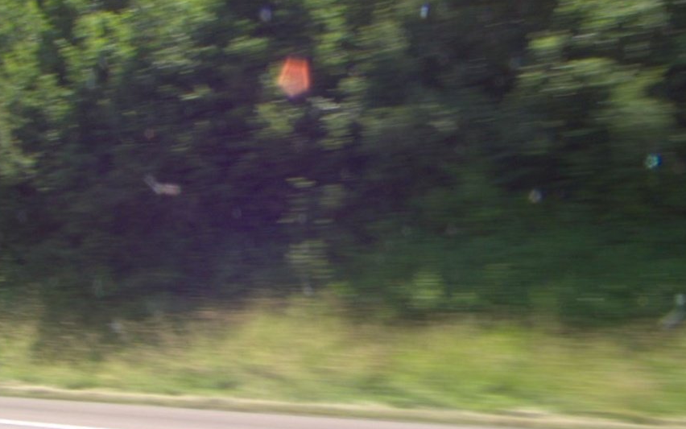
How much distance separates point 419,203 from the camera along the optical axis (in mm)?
21503

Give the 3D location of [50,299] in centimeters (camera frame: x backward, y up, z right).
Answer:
(-2394, -251, -923)

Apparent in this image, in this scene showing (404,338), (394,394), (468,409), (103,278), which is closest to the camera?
(468,409)

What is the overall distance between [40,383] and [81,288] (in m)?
5.79

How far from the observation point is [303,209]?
21449 mm

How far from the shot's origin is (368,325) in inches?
719

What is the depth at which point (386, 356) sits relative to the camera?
1686 centimetres

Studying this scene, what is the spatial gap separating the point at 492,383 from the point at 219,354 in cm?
658

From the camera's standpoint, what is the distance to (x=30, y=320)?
75.0 ft

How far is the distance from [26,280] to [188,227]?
237 inches

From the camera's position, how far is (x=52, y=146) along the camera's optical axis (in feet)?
91.8

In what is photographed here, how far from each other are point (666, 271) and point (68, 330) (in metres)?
15.4

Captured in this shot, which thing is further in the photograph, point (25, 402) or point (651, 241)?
point (651, 241)

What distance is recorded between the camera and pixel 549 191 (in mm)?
21540

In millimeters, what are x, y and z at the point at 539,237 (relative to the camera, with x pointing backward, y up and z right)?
(-20685, -594, 4861)

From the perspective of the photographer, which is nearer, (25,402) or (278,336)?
(25,402)

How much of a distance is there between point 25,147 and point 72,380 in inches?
534

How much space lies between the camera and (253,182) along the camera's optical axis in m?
23.2

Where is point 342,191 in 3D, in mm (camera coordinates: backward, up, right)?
(-22199, 572, -49)

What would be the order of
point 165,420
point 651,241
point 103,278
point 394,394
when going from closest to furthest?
point 165,420 < point 394,394 < point 651,241 < point 103,278

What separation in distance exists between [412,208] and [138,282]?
8.30 m

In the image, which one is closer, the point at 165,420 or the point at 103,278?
the point at 165,420

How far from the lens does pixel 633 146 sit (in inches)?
776
